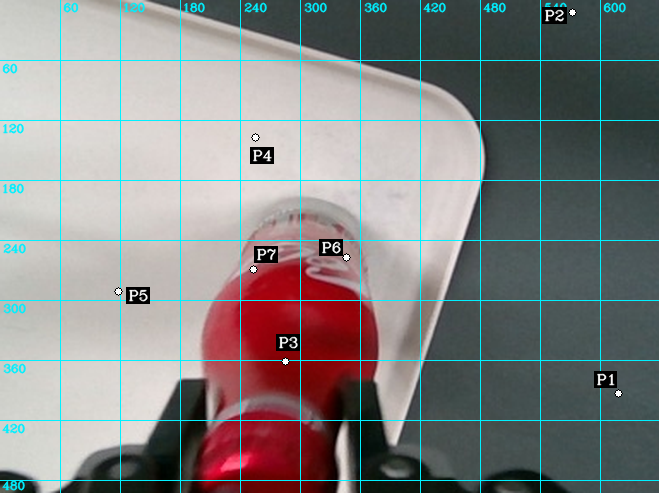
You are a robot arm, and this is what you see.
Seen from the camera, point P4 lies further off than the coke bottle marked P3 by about 14.5cm.
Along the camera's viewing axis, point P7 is 18.1cm out.
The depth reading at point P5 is 30.5cm.
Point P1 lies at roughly 31.4cm from the camera.
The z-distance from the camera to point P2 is 28.5cm.
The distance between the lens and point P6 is 21.3cm.
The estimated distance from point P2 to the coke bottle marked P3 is 22.1cm.
